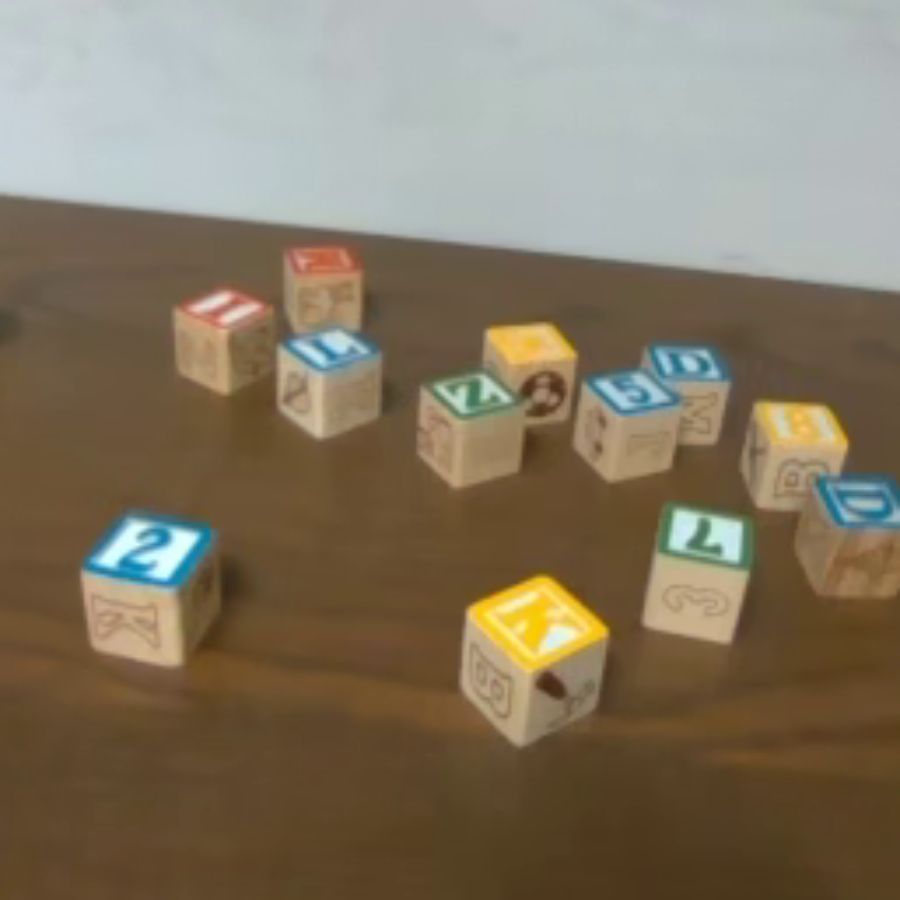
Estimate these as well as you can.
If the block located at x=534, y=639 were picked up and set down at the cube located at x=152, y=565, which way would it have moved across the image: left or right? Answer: Left
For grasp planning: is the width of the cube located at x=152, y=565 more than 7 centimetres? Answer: No
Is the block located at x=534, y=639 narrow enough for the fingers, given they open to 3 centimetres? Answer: No
